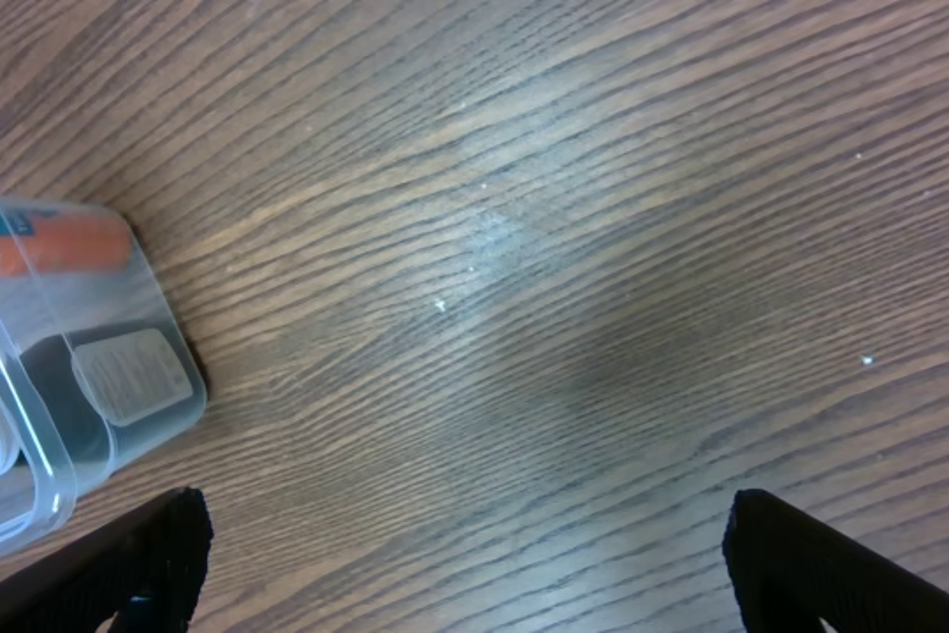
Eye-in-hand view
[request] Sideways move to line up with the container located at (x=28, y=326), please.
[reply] left 14.7 cm
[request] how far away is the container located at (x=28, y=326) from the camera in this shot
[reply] 19.2 cm
